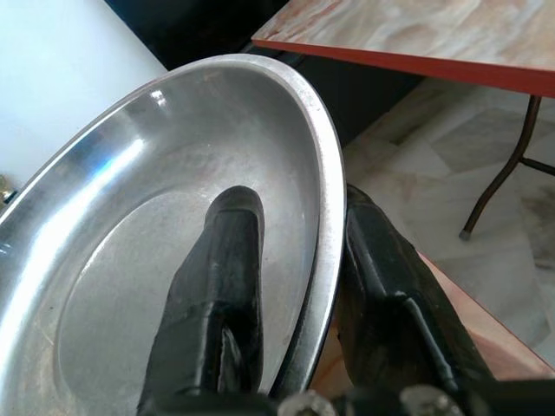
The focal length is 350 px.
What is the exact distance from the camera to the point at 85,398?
12.9 centimetres

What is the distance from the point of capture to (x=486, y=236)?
888 millimetres

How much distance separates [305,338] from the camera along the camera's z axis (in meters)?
0.063

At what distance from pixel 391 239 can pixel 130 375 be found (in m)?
0.109

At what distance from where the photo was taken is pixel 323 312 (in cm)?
6.4

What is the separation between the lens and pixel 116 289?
0.157 meters

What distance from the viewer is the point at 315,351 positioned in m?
0.062

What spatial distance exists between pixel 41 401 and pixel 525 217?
101.6cm

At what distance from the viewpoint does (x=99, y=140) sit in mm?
188

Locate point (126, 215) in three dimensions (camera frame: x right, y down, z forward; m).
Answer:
(-0.082, 0.006, 0.186)

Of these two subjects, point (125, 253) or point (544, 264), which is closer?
point (125, 253)

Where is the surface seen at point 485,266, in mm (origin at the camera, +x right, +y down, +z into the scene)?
(520, 156, 860)

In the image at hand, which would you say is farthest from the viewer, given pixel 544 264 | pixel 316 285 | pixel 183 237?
pixel 544 264

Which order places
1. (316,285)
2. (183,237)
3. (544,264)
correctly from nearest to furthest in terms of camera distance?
(316,285) → (183,237) → (544,264)

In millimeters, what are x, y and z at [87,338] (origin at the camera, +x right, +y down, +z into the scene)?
(-82, 58, 147)

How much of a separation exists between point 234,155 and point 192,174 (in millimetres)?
29

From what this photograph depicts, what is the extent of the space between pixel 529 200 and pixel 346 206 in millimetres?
1012

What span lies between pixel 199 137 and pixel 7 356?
0.443 feet

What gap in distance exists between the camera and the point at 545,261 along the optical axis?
80.4cm

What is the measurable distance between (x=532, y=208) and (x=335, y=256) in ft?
3.314

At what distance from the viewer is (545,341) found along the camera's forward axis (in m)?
0.743

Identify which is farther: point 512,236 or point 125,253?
point 512,236

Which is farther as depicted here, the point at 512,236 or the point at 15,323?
the point at 512,236
